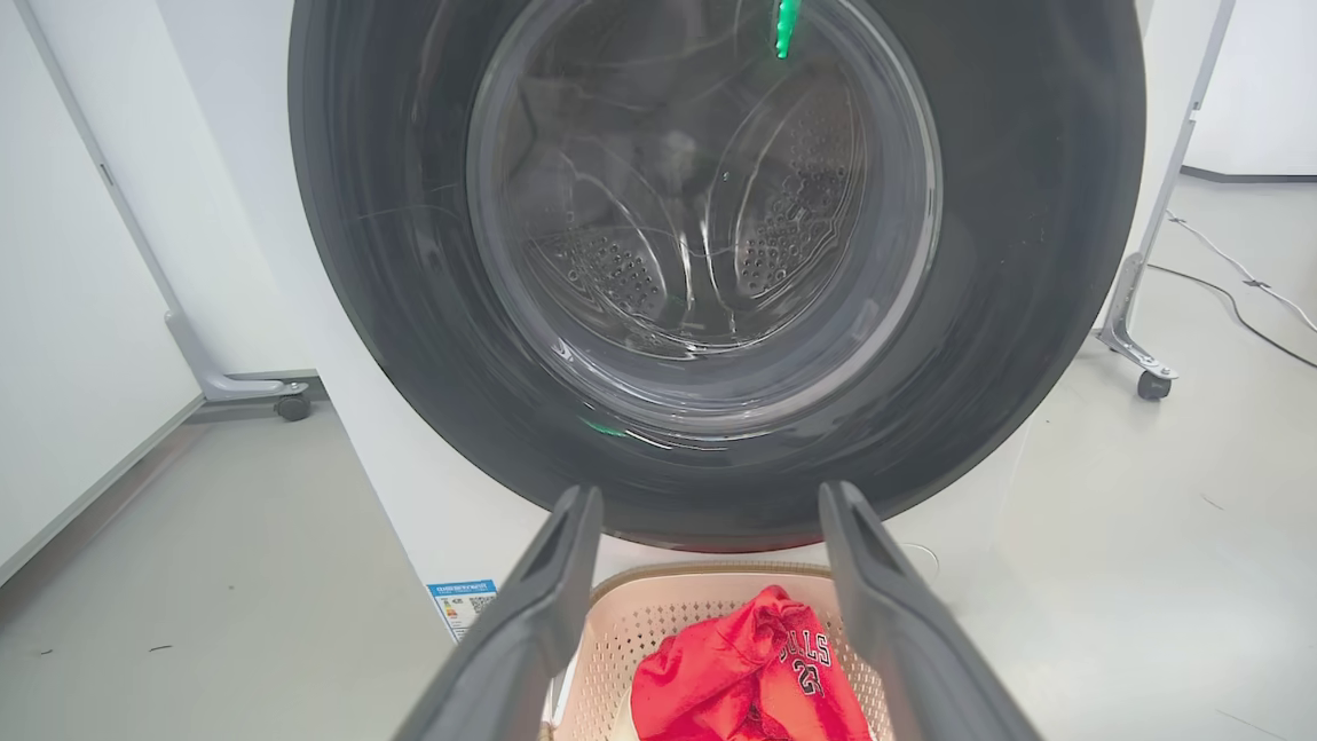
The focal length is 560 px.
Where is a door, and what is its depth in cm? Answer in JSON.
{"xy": [370, 288], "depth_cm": 34.4}
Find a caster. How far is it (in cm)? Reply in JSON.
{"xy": [291, 408], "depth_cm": 102.0}
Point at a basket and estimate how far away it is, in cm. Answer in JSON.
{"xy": [655, 584], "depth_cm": 52.3}
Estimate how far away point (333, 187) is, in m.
0.310
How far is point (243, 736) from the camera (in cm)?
54.5
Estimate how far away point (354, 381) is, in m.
0.411
